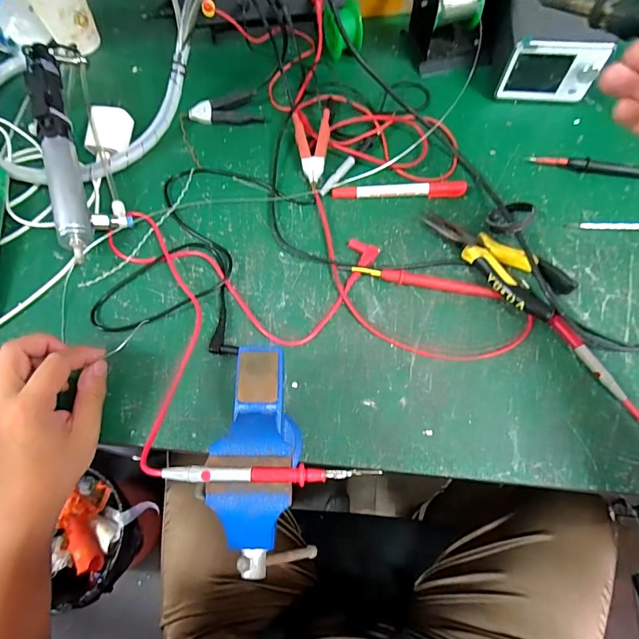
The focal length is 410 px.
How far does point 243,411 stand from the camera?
28.0 centimetres

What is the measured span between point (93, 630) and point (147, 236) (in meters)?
1.002

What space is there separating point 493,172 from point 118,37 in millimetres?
524

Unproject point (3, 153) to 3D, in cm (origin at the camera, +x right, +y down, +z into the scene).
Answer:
(-36.7, -19.0, 46.7)

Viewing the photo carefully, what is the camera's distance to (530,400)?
35.9cm

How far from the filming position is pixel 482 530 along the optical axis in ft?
1.791

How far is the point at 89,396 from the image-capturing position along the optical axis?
1.066 feet

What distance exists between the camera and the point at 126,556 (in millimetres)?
737

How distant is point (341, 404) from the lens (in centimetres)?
35.5

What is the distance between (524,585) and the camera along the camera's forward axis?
0.469 m

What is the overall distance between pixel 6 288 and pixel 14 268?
2.4 centimetres

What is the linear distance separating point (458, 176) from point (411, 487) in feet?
2.662

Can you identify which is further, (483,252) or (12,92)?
(12,92)

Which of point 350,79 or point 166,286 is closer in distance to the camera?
point 166,286

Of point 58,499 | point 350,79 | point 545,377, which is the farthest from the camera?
point 350,79

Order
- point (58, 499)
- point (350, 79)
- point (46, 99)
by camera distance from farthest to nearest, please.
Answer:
point (350, 79)
point (46, 99)
point (58, 499)

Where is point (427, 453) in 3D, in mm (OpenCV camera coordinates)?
(90, 113, 339)

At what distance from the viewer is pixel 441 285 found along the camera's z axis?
0.405 meters

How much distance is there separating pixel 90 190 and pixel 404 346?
377 millimetres

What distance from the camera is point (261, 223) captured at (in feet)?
1.432

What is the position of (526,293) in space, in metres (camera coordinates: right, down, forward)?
(0.185, -0.021, 0.381)

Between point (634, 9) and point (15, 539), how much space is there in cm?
55.6
